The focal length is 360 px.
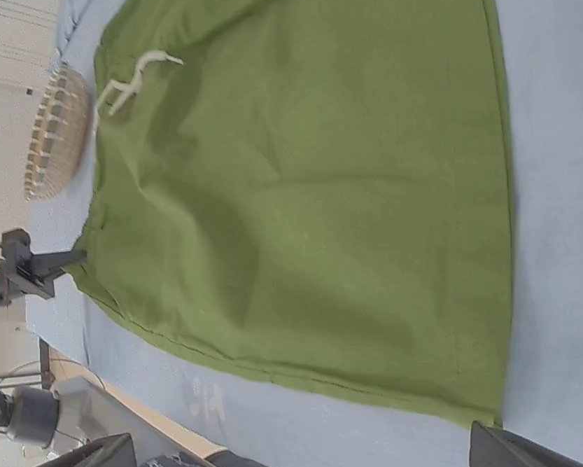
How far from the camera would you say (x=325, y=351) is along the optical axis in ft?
0.566

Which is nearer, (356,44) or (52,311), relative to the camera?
(356,44)

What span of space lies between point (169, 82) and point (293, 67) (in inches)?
4.76

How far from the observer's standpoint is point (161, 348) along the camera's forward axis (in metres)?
0.296

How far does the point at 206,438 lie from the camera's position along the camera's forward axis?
0.255m

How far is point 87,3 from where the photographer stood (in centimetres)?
85.0

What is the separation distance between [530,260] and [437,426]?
81mm

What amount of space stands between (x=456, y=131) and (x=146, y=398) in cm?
35.3

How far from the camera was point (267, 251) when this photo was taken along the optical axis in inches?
8.37

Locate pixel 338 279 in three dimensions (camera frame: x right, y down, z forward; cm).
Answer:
(2.3, 2.2, 17.5)

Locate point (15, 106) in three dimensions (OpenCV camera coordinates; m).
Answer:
(-1.904, -0.904, 2.081)

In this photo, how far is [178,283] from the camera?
0.257 m

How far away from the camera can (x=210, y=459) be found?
281 mm

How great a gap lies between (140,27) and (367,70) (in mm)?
379

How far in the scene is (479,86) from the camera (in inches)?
5.61

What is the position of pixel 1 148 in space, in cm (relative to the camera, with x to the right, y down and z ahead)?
(-215.2, -66.3, 224.1)

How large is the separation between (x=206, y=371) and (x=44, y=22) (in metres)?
2.080

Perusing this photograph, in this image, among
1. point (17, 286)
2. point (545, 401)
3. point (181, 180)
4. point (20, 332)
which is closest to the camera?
point (545, 401)

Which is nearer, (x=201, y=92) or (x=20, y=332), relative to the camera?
(x=201, y=92)

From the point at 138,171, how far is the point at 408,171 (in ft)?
0.693

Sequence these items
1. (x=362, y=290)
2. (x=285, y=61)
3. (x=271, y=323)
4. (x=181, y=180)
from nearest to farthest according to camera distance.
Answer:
(x=362, y=290) → (x=271, y=323) → (x=285, y=61) → (x=181, y=180)

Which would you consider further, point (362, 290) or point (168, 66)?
point (168, 66)

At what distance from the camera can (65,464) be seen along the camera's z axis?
0.059m
